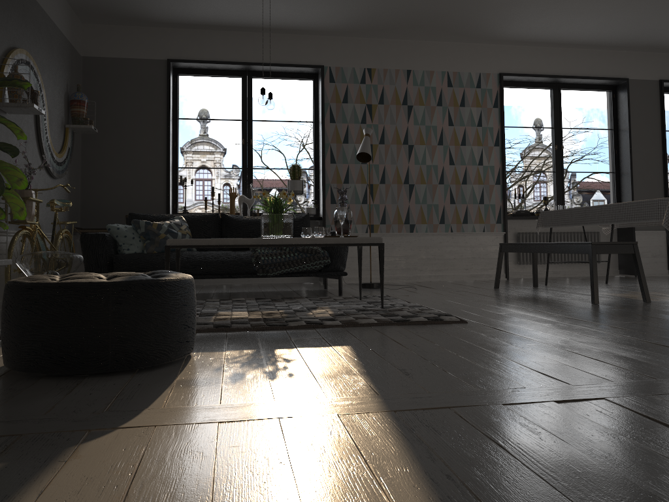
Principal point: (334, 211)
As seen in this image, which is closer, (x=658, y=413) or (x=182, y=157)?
(x=658, y=413)

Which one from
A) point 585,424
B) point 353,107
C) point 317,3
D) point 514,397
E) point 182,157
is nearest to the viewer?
point 585,424

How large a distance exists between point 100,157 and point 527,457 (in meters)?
6.20

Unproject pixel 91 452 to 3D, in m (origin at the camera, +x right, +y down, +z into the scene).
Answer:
(-0.54, 0.54, 1.29)

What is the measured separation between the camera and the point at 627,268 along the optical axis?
7.66 metres

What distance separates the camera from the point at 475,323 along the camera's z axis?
10.9ft

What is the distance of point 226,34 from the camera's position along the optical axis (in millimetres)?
6830

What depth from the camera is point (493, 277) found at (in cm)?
720

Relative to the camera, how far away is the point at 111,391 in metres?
1.83

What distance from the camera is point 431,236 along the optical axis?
711 centimetres

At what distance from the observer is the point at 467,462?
1207 mm

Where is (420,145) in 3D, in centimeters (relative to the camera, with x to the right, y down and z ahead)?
(106, -82, 716)

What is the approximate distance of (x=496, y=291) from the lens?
544 cm

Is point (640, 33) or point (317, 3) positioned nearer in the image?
point (317, 3)

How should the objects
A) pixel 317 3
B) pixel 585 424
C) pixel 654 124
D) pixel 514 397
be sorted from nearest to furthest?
pixel 585 424 → pixel 514 397 → pixel 317 3 → pixel 654 124

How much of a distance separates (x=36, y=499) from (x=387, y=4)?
586cm

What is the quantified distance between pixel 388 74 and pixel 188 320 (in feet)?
17.8

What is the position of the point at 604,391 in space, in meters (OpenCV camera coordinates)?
(0.82, 0.55, 1.76)

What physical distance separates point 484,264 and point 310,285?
223 cm

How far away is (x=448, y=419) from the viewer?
1.50 meters

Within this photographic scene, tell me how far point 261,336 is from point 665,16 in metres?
6.17

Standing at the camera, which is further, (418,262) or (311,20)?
(418,262)

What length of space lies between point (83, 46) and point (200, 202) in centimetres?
3094
